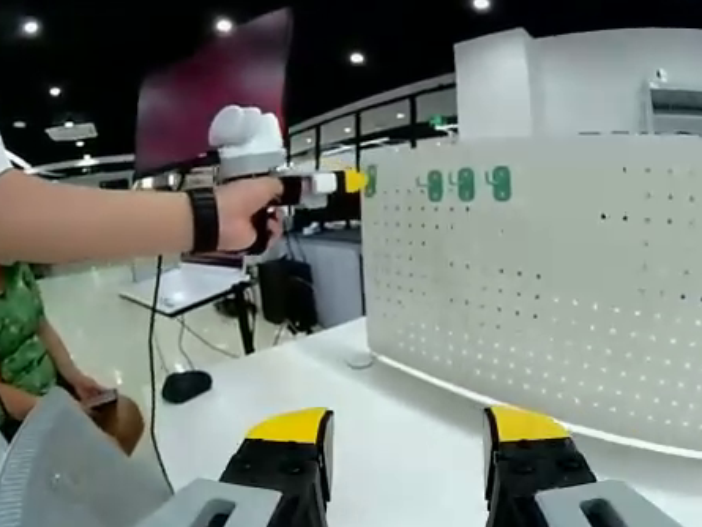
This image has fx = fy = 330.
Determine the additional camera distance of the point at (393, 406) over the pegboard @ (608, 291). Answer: 18.0 cm
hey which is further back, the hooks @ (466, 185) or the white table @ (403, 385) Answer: the white table
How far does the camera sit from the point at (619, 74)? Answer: 167.1 cm
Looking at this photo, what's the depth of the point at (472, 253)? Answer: 42.2 cm
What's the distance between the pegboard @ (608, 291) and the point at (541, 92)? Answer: 280.2 cm
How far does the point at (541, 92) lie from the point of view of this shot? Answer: 224.1 cm
